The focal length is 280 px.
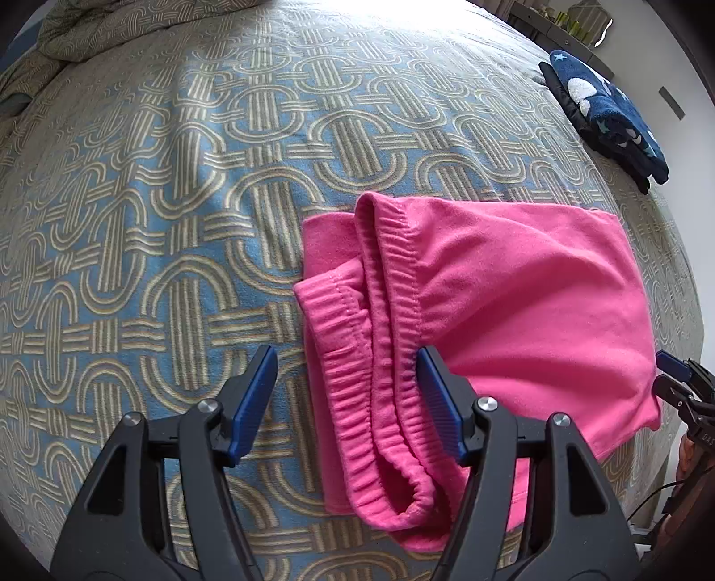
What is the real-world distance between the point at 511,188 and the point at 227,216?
0.213m

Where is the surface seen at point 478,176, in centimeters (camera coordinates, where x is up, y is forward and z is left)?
(8.2, 18.4, -10.3)

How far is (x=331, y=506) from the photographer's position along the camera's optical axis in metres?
0.101

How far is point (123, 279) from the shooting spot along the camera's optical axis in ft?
0.427

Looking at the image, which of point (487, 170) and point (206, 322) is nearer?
point (206, 322)

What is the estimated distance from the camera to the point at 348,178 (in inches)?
6.86

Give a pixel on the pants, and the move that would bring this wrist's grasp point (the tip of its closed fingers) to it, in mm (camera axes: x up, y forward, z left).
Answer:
[527,304], offset (24, -9, -96)

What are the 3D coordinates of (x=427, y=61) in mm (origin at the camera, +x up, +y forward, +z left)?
(279, 253, -103)

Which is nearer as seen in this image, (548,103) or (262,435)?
(262,435)

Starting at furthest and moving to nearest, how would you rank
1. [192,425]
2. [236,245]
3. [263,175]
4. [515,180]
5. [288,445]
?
1. [515,180]
2. [263,175]
3. [236,245]
4. [288,445]
5. [192,425]

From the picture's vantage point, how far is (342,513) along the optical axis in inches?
3.95

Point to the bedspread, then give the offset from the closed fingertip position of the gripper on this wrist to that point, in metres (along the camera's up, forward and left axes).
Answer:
[157,201], offset (0.090, 0.020, 0.127)

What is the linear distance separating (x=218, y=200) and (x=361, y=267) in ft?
0.341

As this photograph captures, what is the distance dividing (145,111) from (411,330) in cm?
30.4

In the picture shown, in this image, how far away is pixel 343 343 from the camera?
0.348 feet

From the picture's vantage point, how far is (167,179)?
0.157m

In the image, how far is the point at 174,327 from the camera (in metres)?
0.127

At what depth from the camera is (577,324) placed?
118mm

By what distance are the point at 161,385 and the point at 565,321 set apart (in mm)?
224
